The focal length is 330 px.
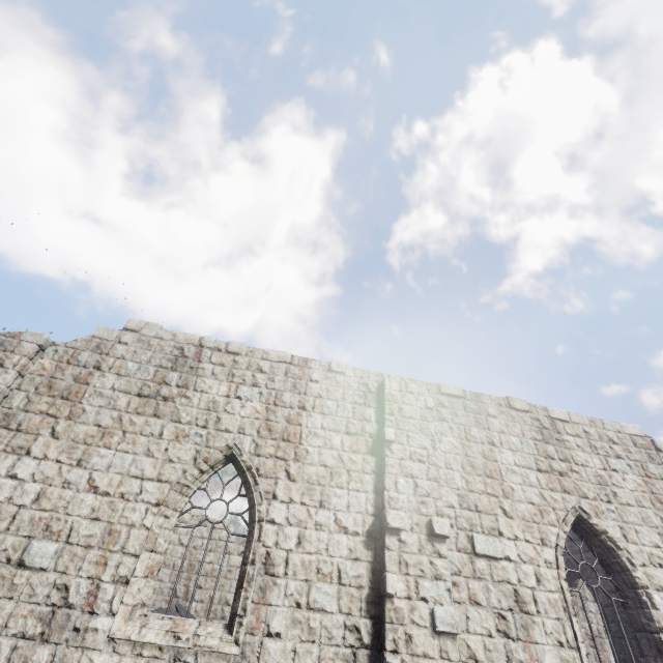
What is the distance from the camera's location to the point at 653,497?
844 cm

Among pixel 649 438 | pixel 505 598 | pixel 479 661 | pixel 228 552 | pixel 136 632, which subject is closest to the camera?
pixel 136 632

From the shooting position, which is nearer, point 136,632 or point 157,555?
point 136,632

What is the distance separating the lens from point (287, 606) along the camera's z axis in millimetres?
5918

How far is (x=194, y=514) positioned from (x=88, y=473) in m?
9.73

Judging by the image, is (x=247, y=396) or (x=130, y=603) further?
(x=247, y=396)

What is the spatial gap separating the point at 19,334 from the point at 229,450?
5653 millimetres

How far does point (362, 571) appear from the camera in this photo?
6395 millimetres

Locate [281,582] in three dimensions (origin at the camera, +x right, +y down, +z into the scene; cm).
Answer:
(-93, 463, 611)

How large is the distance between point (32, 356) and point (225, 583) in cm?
1159

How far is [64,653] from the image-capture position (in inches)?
202

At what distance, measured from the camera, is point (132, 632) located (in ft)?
17.8

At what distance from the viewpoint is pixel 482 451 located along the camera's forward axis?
8.41 m

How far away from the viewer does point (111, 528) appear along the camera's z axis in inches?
243

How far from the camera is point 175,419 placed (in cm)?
757

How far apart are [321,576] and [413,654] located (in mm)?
1881

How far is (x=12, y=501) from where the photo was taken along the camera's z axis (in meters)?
6.12

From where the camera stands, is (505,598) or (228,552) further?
(228,552)

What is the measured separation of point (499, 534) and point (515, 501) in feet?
3.03

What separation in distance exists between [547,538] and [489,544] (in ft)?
5.07

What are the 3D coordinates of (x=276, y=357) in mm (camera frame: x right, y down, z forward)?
(-1501, 715, 8977)

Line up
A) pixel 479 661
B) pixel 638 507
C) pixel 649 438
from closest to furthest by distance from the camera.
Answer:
pixel 479 661, pixel 638 507, pixel 649 438

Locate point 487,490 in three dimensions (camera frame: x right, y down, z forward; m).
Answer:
(3.67, 3.75, 7.81)
